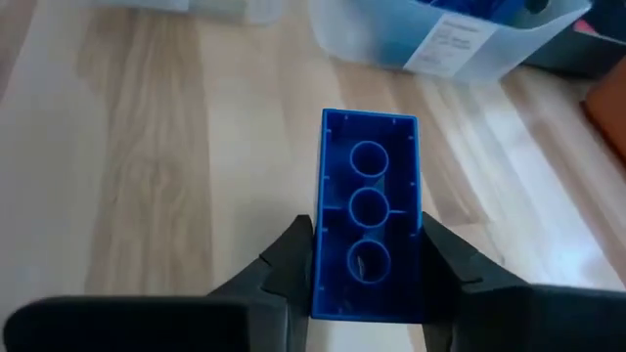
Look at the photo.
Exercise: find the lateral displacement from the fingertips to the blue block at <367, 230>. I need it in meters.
0.004 to the right
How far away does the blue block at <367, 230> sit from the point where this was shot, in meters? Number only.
0.093
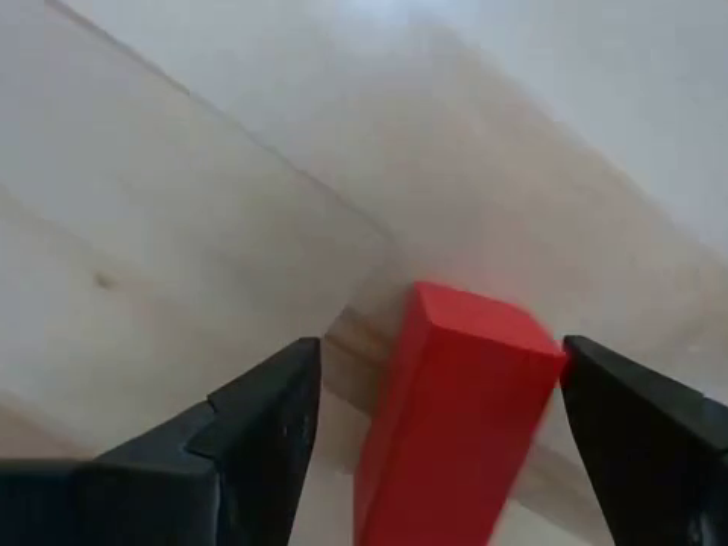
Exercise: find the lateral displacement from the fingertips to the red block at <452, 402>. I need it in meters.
0.001 to the right
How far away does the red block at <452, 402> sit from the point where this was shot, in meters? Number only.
0.099
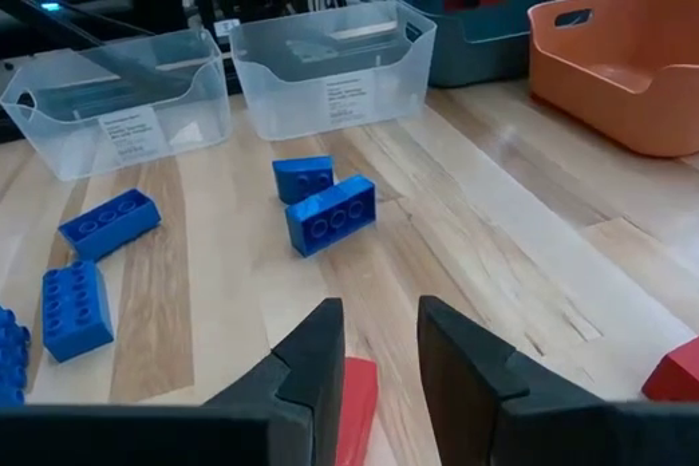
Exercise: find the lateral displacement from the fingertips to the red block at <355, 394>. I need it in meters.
0.002 to the left
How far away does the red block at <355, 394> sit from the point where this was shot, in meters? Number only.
0.190
